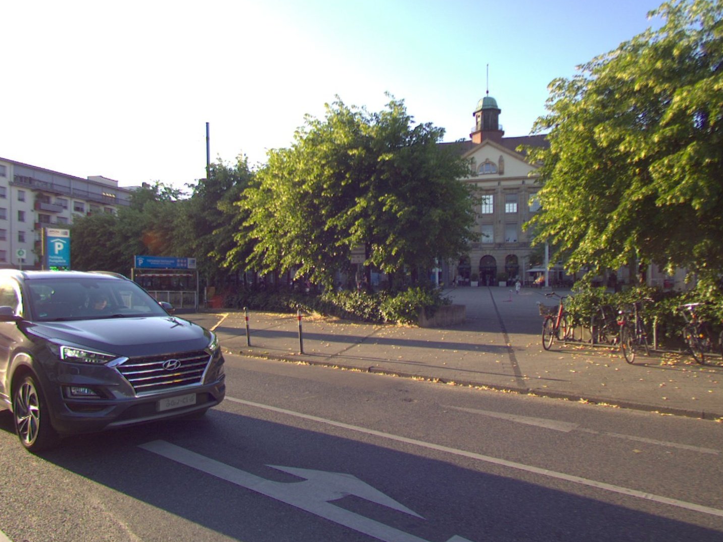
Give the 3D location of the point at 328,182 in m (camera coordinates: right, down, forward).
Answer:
(-1.20, -3.04, 17.88)

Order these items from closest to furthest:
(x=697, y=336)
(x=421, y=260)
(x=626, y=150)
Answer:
1. (x=697, y=336)
2. (x=626, y=150)
3. (x=421, y=260)

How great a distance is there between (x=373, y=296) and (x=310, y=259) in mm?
2773

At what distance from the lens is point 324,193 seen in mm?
17324

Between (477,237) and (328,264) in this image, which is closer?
(477,237)

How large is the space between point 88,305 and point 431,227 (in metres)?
11.1

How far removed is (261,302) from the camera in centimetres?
2442

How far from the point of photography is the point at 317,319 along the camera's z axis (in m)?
19.9

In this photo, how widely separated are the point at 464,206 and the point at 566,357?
724 cm

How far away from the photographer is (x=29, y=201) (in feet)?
229

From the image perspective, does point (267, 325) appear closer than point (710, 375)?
No

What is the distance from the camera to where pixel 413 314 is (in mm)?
15722

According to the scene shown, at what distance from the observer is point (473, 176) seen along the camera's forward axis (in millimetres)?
17204

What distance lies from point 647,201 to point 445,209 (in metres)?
6.63

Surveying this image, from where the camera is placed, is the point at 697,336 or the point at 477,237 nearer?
the point at 697,336

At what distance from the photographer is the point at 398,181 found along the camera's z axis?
54.6ft

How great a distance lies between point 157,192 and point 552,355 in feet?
201

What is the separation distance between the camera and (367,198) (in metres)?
16.3

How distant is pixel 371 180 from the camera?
16.7 m

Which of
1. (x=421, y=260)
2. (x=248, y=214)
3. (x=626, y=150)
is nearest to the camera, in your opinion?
(x=626, y=150)

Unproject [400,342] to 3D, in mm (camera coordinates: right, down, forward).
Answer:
(978, 1750, 12674)

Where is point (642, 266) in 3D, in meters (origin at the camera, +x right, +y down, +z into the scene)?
(6.56, -0.08, 12.22)

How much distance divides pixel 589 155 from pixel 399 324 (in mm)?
7669
